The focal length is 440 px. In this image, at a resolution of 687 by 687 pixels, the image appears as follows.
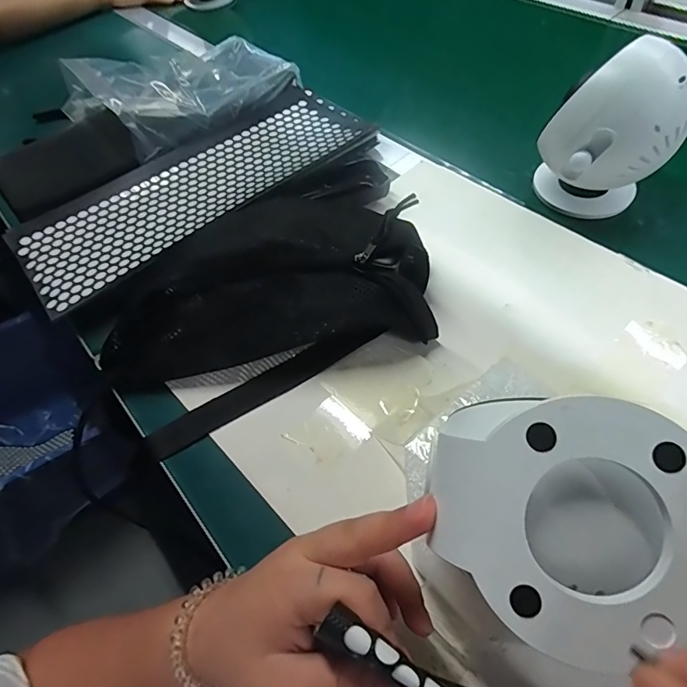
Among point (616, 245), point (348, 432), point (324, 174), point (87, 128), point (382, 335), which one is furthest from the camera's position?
point (87, 128)

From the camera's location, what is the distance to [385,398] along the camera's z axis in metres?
0.33

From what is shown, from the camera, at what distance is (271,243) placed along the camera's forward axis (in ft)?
1.13

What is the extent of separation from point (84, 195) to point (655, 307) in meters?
0.54

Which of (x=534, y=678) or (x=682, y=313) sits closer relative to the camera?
(x=534, y=678)

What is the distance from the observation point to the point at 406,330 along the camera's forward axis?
1.120 feet

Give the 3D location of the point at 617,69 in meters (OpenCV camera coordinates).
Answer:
(0.202, -0.203, 0.321)

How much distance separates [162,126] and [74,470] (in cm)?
71.8

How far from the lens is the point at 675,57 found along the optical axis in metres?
0.32

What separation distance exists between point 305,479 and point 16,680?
0.21 metres

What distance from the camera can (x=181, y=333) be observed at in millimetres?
359

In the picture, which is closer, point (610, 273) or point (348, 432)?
point (348, 432)

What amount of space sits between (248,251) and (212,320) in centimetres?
6.3

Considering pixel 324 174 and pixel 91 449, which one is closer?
pixel 324 174

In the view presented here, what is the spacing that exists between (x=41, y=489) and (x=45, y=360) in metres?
0.40

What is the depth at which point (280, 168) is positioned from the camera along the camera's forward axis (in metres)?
0.46

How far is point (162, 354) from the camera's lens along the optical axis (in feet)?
1.18

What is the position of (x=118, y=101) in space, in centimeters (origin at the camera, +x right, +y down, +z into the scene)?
(-23.3, -25.1, 45.7)

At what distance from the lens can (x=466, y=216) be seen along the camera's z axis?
0.39 meters

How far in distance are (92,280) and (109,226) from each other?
0.07 metres

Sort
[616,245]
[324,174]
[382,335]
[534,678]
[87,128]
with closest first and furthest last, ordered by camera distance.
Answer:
1. [534,678]
2. [382,335]
3. [616,245]
4. [324,174]
5. [87,128]

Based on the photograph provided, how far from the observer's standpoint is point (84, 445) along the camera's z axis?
88.1cm

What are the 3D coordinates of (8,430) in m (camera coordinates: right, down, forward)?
(-0.904, 0.234, 1.204)
